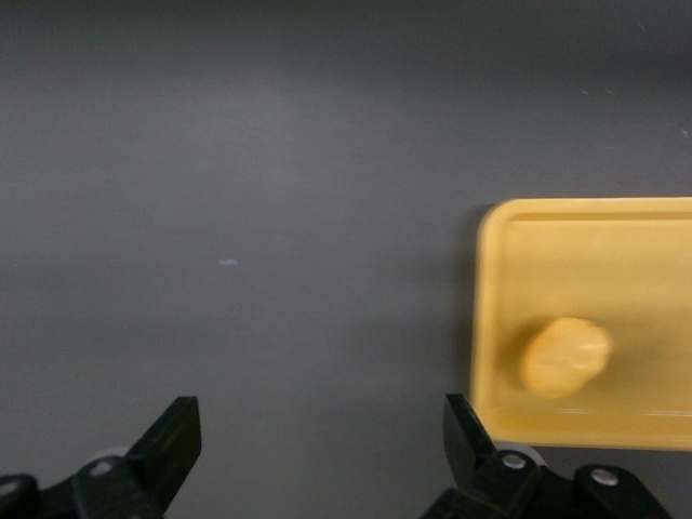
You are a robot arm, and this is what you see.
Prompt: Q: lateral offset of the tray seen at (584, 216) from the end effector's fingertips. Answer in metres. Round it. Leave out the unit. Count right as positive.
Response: 0.24

